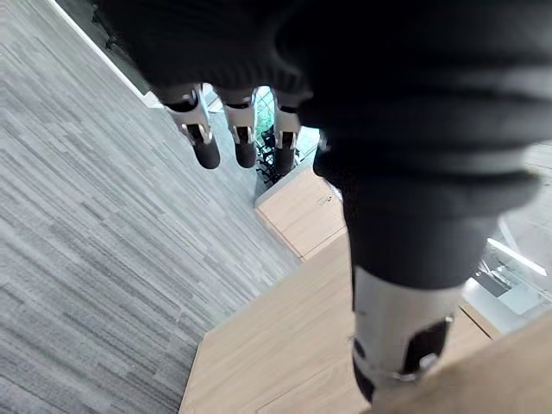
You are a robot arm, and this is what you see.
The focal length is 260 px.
the surface at 83,263 depth estimate - 82.7 centimeters
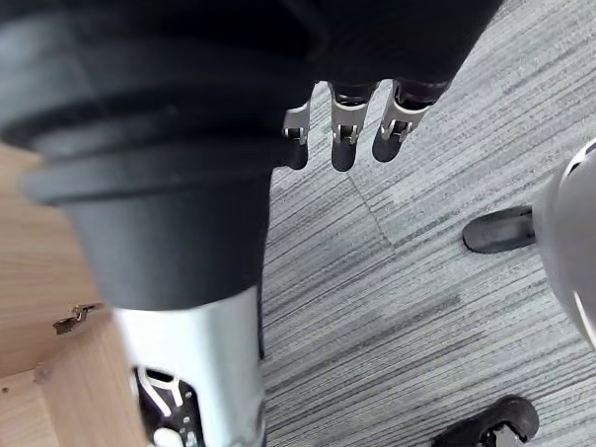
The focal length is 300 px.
the surface at 159,291 depth estimate - 5.2 centimeters
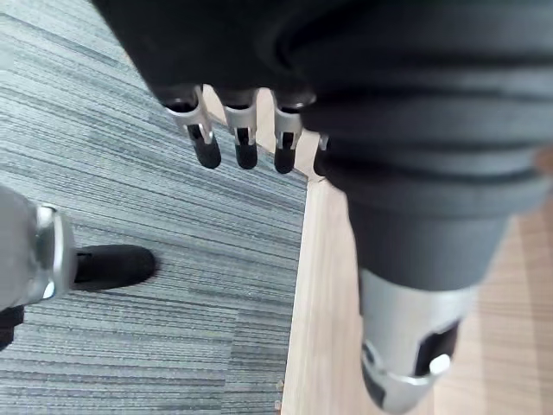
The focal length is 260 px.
the surface at 287,283 depth estimate - 55.9 centimeters
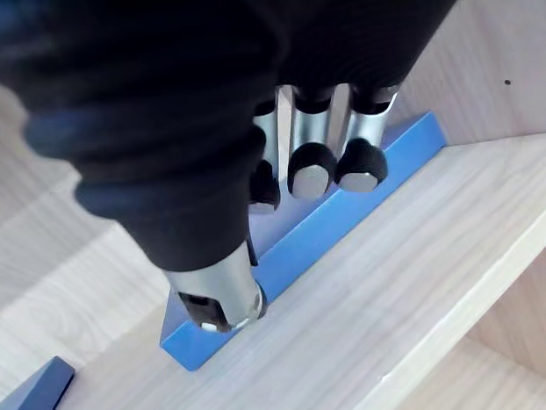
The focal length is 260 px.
the surface at 212,269 depth estimate - 7.5 centimeters
